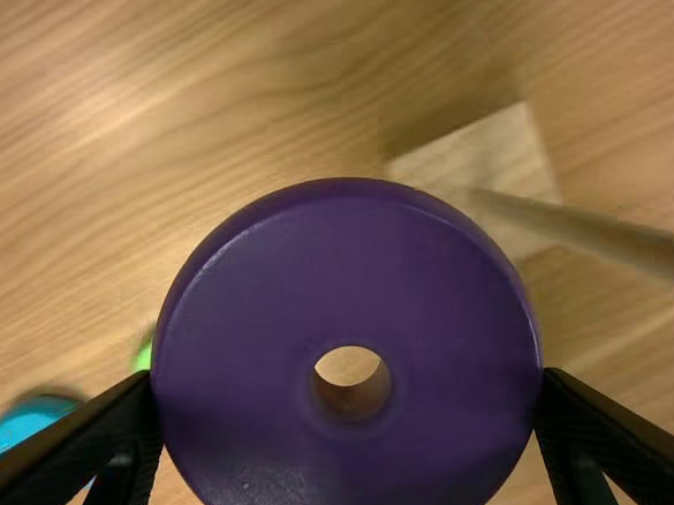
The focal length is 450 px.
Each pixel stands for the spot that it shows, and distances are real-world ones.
The distance from the spot at <608, 401> to the spot at <366, 487> is 4.6 centimeters.
The estimated depth of the spot at <498, 273> from the camera is 7.9 centimeters.
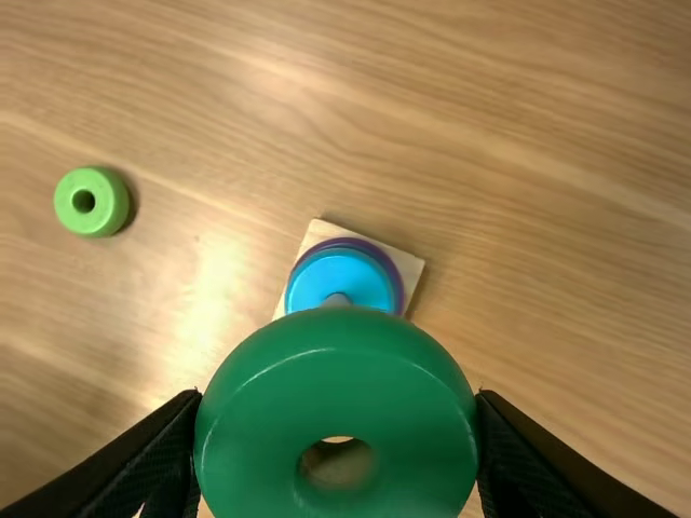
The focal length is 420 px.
The distance from the spot at <209, 309> to the spot at <541, 465> is 28.6 centimeters.
The estimated depth of the spot at <228, 95> from the camera is 31.0 centimeters.
